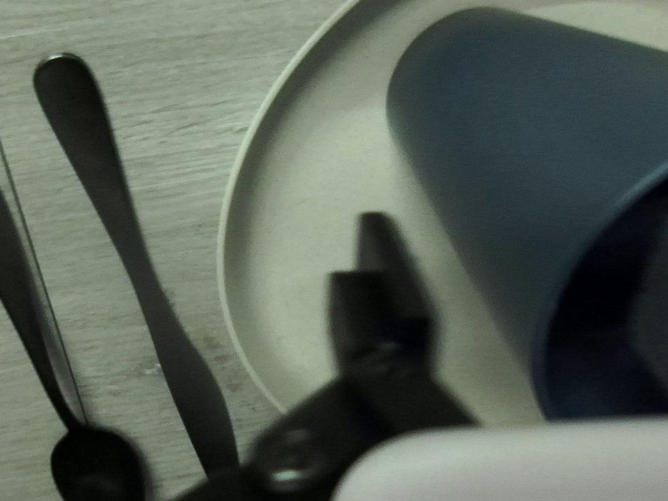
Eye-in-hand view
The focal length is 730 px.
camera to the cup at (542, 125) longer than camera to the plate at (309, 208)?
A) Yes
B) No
B
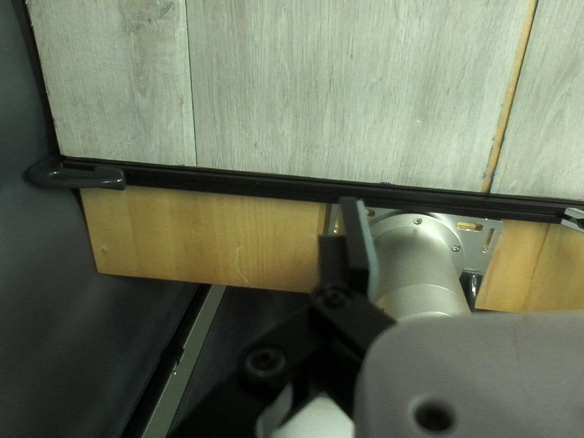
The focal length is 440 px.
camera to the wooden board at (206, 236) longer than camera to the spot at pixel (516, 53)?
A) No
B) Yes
B
